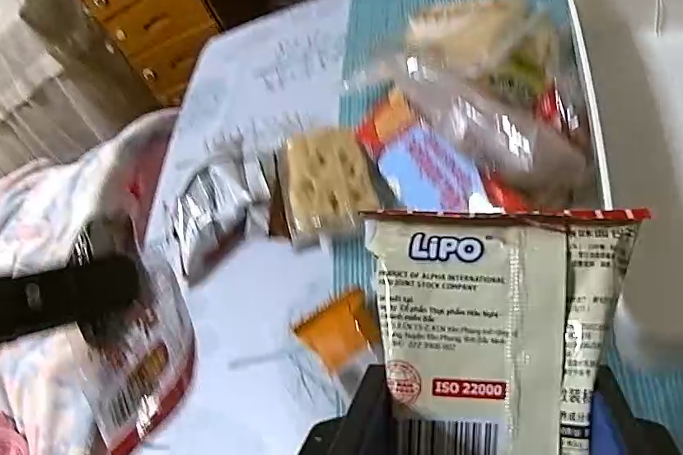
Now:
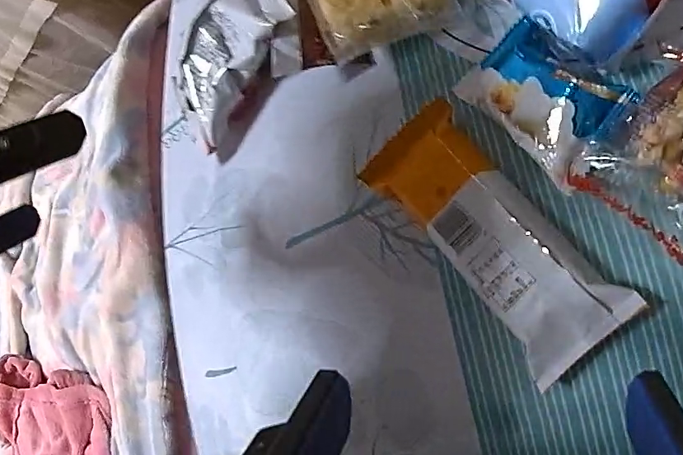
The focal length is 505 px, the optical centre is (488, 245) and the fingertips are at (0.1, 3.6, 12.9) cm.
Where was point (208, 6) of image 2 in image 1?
[208, 164]
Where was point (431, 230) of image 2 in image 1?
[336, 378]
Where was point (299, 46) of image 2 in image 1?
[268, 219]
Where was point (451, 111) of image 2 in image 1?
[364, 296]
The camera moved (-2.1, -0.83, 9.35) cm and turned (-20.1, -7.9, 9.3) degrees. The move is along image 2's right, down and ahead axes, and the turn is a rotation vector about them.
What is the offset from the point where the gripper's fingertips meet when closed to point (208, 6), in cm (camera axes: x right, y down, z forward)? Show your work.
In image 1: (208, 164)
Lens distortion: too large to triangulate
Depth ≈ 23.9 cm
Right of the camera ≈ -16.5 cm
Down from the camera ≈ -14.1 cm
From the fingertips = (right, down, depth) - fingertips = (-16.5, -14.1, 23.9) - (0.1, 3.6, 12.9) = (-16.6, -17.7, 11.0) cm
Between the fingers? no
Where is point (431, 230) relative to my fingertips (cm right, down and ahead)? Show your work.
In image 1: (336, 378)
Lens distortion: too large to triangulate
Depth ≈ 21.4 cm
Right of the camera = (x - centre x) * depth / focal length = (431 - 488) * 21.4 / 505 = -2.4 cm
Down from the camera = (y - centre y) * depth / focal length = (230 - 245) * 21.4 / 505 = -0.6 cm
From the fingertips = (right, down, depth) - fingertips = (-2.4, -0.6, 21.4) - (0.1, 3.6, 12.9) = (-2.5, -4.2, 8.5) cm
Between the fingers? no
